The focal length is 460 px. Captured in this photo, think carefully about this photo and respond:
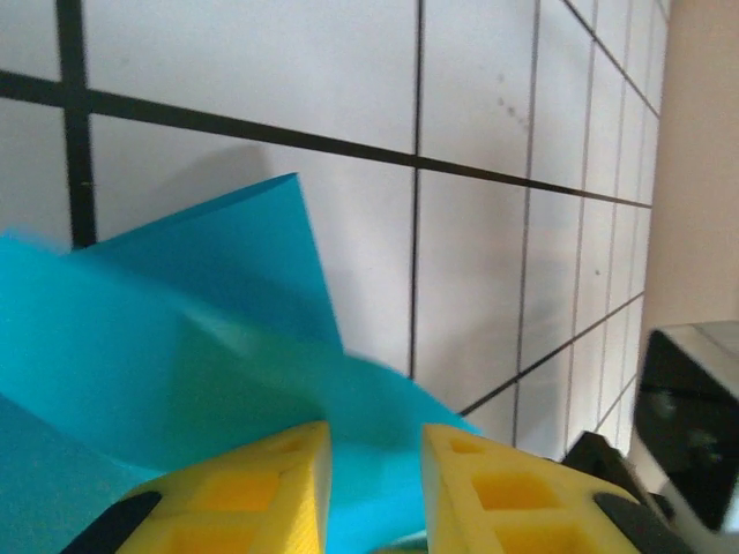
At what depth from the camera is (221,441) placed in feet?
0.303

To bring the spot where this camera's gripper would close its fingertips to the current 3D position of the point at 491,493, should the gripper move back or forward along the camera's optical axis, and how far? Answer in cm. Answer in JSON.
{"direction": "back", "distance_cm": 2.2}

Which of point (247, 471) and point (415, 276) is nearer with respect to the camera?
point (247, 471)

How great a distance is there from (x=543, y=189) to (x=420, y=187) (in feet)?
0.395

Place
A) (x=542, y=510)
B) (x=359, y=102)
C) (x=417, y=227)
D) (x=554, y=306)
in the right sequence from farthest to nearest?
(x=554, y=306), (x=417, y=227), (x=359, y=102), (x=542, y=510)

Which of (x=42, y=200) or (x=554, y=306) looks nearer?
(x=42, y=200)

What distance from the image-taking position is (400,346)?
15.3 cm

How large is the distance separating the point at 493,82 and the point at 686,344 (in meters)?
0.122

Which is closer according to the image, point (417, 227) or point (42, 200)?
point (42, 200)

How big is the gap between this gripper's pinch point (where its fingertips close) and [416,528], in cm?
5.4

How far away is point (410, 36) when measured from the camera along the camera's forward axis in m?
0.142

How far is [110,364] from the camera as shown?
0.078 m

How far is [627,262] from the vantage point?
0.448 meters

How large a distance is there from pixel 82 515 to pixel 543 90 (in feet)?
0.819

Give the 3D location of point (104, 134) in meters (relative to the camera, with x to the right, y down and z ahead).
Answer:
(-0.045, -0.025, 0.077)

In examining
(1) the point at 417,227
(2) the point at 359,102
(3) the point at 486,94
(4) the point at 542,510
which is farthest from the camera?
(3) the point at 486,94

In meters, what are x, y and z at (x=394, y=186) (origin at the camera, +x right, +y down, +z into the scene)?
(0.008, -0.029, 0.142)

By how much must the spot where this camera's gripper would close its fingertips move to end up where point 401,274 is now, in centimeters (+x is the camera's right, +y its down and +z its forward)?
(1.0, -3.6, 5.6)

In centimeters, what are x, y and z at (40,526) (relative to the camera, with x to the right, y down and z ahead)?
(-5.4, 4.1, 7.5)

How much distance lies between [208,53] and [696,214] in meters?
0.625

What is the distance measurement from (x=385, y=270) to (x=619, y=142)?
0.328 meters

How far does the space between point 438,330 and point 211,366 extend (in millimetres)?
99

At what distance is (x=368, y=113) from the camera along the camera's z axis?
0.426ft

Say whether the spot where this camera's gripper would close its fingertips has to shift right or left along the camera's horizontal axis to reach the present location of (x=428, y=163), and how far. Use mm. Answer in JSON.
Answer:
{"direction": "right", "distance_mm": 20}

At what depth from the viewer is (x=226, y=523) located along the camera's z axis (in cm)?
5.8

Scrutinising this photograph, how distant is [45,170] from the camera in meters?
0.072

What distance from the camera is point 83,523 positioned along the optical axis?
0.080 meters
